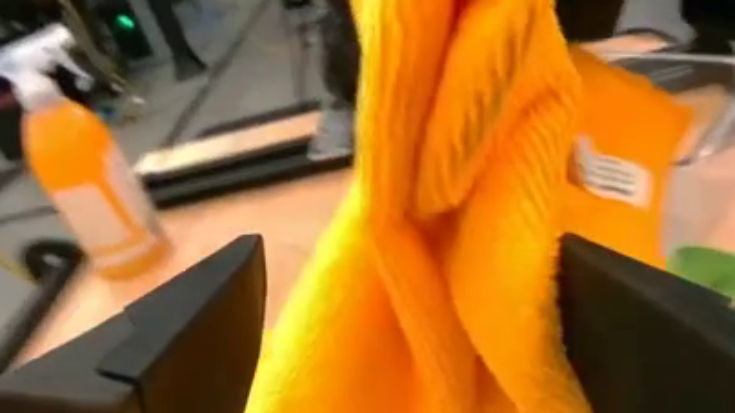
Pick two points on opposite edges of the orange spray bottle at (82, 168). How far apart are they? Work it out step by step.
Physical size ≈ 26.1 cm
Edge pixels: (20, 41), (134, 275)
Size in the image = sqrt((134 - 20)^2 + (275 - 41)^2) = 260 px
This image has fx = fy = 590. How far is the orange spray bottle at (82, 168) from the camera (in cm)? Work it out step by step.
Distance from the camera = focal length * physical size / size in the image = 590 * 26.1 / 260 = 59.2 cm
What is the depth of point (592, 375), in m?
0.091
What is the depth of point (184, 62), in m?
4.305
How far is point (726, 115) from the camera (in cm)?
56.5
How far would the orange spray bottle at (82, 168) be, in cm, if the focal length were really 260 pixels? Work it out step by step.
Distance from the camera = focal length * physical size / size in the image = 260 * 26.1 / 260 = 26.1 cm
